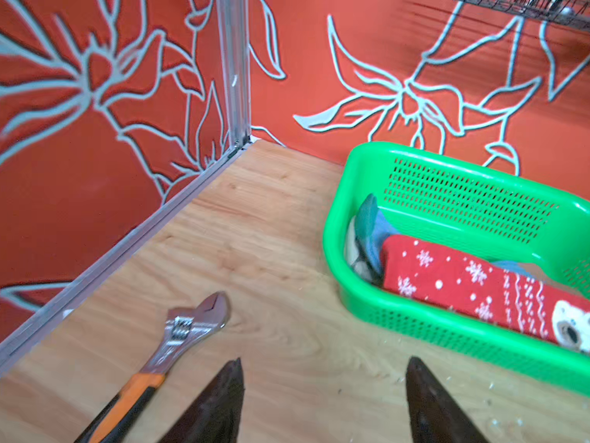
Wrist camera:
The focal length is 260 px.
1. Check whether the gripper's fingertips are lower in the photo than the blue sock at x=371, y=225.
Yes.
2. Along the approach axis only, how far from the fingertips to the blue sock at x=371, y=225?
Only counting the approach direction, the blue sock at x=371, y=225 is forward of the fingertip plane by 7.6 inches.
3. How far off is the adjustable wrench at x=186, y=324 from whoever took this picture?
From the lens, the adjustable wrench at x=186, y=324 is about 9.8 inches away.
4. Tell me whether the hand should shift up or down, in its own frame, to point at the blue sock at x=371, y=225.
To aim directly at the blue sock at x=371, y=225, the end effector must shift, in its own frame, down.
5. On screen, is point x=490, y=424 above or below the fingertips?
Point x=490, y=424 appears below the fingertips in the 2D image.
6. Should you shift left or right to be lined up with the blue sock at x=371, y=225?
Relative to my fingers, the blue sock at x=371, y=225 is on my right.
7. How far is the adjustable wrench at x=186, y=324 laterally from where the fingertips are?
The lateral move that lines the hand up with the adjustable wrench at x=186, y=324 is 5.1 inches left.
